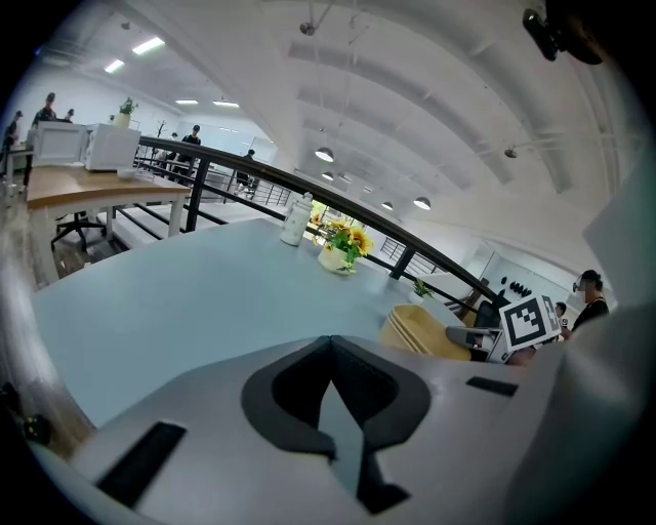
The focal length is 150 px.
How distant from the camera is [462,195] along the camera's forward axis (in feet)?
11.658

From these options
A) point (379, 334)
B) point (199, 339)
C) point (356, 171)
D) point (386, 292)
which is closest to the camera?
point (199, 339)

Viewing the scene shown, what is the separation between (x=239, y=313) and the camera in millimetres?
203

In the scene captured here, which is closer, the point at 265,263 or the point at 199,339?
the point at 199,339

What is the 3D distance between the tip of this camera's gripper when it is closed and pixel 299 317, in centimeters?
16.2

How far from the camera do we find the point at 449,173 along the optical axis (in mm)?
3364

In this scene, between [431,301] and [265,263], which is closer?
[265,263]

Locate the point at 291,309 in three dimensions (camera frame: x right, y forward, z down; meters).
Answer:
(-0.066, 0.265, 0.083)

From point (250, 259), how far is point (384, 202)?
6.897m

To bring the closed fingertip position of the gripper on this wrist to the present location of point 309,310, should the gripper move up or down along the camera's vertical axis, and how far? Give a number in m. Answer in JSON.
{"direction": "down", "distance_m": 0.036}

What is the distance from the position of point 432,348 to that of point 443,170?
5.177 metres

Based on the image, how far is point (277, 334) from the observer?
203 millimetres

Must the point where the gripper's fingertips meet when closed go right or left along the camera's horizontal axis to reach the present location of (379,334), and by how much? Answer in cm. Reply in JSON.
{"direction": "right", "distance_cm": 9.9}

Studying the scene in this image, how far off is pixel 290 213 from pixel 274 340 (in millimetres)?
439

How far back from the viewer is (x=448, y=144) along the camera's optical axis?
254.6 centimetres

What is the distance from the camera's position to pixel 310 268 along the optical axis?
45.6cm

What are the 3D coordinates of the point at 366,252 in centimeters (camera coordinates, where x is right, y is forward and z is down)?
(11.8, 47.8, -3.1)

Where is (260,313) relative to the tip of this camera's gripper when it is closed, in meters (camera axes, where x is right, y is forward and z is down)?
(-0.113, 0.114, 0.025)

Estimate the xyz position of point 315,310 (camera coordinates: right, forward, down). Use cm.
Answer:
(-2.6, 29.2, 9.2)

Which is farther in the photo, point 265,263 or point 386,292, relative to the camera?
point 386,292

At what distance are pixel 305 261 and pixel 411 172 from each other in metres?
5.535

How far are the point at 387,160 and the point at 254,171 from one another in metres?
5.081

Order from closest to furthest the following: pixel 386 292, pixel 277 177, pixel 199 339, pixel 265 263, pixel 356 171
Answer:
pixel 199 339 → pixel 265 263 → pixel 386 292 → pixel 277 177 → pixel 356 171

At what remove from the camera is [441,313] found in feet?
2.143

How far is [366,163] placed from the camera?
4.925 metres

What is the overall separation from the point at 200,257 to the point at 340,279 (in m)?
0.376

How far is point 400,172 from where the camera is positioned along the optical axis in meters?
4.562
